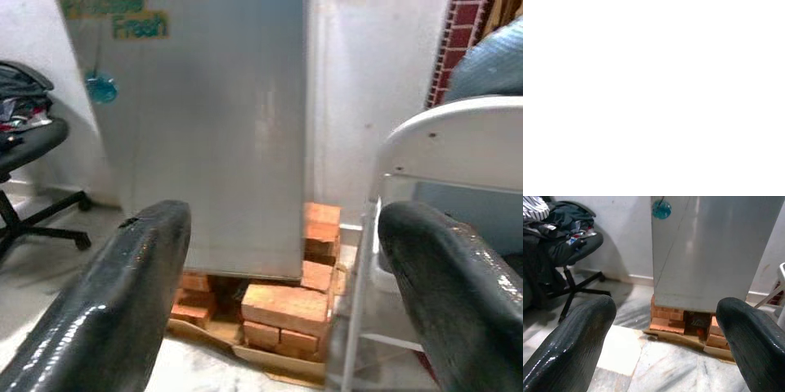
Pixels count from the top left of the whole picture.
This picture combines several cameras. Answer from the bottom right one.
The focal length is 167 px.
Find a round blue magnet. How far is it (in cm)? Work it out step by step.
Location: (662, 208)
Edge pixels: (652, 215), (669, 203)
Size in the image = √((669 − 652)² + (215 − 203)²) = 21 px
Actual size ≈ 7.6 cm
Distance from the camera = focal length × actual size / size in the image = 167 × 7.6 / 21 = 60.4 cm
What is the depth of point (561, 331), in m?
0.06
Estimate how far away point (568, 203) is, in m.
1.15
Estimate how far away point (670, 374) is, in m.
0.85
